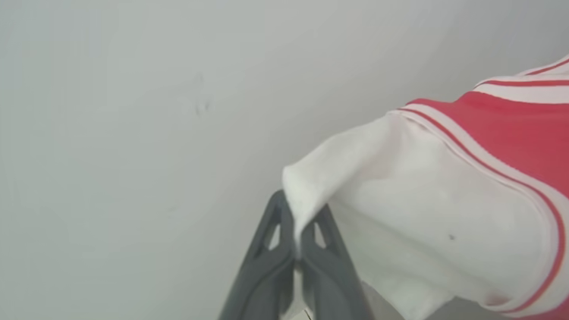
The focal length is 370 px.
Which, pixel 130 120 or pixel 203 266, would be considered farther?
pixel 203 266

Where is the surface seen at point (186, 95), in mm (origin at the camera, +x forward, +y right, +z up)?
(429, -110, 73)

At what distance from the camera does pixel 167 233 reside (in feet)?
1.662

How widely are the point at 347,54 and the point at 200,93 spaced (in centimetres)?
18.3

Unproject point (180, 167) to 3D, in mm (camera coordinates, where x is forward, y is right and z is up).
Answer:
(468, -128, -10)

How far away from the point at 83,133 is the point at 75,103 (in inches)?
1.36

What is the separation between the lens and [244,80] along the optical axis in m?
0.440

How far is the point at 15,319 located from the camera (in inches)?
19.32

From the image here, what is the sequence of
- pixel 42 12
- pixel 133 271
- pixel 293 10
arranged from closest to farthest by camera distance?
pixel 42 12
pixel 293 10
pixel 133 271

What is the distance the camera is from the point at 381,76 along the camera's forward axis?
0.488 m

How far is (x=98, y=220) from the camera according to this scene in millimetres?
469

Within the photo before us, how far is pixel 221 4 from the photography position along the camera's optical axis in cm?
39.6

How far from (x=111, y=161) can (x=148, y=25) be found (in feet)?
0.525

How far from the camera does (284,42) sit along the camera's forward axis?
1.419 feet

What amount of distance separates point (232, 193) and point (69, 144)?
19.7 centimetres

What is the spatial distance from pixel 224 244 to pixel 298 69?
0.888ft

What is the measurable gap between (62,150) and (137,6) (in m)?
0.177

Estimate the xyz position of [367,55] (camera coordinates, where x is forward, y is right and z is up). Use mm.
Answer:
(467, 106, 133)

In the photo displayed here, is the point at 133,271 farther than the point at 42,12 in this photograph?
Yes

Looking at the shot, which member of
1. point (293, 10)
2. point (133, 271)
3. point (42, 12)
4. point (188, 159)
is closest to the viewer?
point (42, 12)

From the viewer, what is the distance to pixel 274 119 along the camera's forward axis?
0.473m

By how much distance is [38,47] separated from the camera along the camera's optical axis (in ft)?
1.209

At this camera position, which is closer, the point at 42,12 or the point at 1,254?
the point at 42,12
